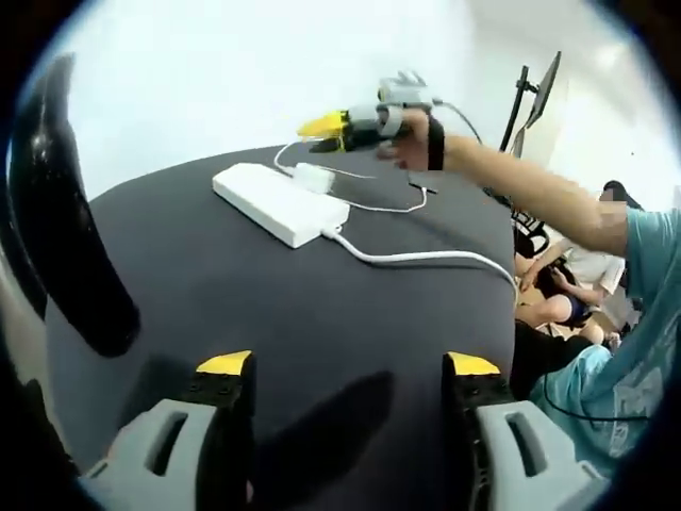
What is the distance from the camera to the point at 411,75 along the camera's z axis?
0.226m

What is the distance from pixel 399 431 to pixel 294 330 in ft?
0.358

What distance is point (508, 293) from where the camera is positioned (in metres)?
0.257

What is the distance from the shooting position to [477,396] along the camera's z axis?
6.4 centimetres

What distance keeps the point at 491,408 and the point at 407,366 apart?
10.7 centimetres

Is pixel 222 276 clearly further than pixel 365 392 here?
Yes

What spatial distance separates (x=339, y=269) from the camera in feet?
0.753

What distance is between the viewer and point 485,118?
1.637 m

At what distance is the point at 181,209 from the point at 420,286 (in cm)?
33.7

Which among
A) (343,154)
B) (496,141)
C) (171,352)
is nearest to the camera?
(171,352)

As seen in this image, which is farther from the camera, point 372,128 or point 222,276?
point 372,128

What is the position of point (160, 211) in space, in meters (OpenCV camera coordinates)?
(-0.276, -0.068, 0.244)

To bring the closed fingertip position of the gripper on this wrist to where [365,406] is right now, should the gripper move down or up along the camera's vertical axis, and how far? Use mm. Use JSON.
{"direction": "down", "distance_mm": 50}

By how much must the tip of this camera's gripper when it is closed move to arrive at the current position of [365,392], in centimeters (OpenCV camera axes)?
(1.6, 4.4, 1.2)

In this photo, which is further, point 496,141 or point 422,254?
point 496,141

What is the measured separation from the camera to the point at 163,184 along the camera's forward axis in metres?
0.307

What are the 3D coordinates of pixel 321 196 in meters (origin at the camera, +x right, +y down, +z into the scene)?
(-0.031, -0.078, 0.281)

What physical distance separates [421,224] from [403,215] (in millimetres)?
34

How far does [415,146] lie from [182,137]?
503 millimetres

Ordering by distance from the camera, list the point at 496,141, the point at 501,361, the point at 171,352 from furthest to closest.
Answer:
the point at 496,141
the point at 501,361
the point at 171,352

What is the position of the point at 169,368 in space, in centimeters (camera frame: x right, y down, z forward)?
(-12.6, 8.0, 10.8)

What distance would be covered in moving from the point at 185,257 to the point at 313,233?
147 mm

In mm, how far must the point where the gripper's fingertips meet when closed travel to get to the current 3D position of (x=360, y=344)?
48

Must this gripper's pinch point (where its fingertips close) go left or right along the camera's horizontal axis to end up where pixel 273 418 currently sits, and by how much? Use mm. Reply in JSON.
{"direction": "left", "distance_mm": 42}

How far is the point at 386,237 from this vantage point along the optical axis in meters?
0.297

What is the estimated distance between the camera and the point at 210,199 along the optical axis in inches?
11.39

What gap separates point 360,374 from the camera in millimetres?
147
